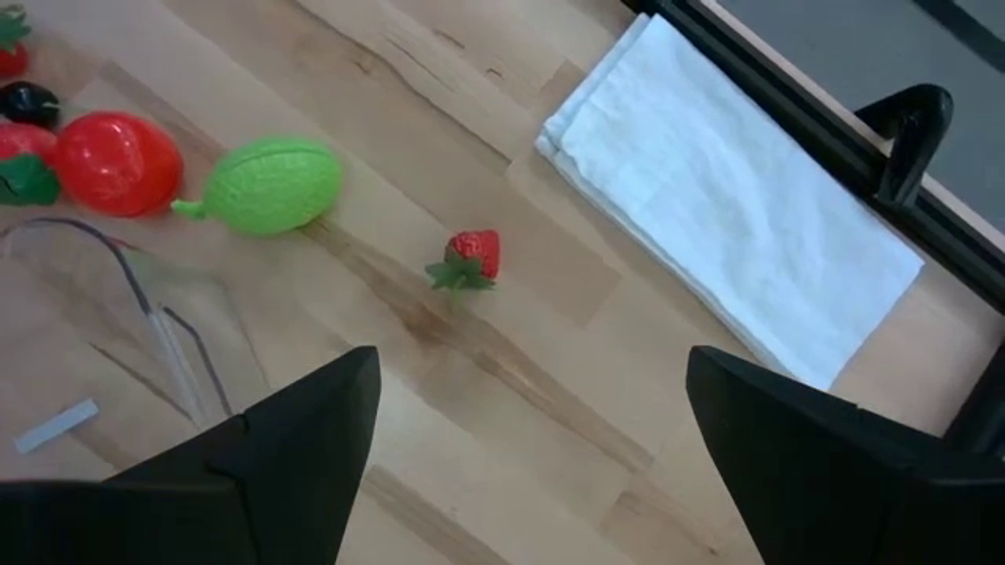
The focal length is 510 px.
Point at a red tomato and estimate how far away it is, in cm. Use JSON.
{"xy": [118, 162], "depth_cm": 25.4}
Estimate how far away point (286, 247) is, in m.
0.297
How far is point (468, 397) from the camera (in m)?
0.301
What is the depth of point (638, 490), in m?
0.306
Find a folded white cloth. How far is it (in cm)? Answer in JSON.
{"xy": [730, 196], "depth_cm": 31.6}
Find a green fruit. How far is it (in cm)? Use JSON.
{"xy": [274, 185], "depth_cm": 25.6}
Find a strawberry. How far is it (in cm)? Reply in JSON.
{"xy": [471, 256], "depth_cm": 27.4}
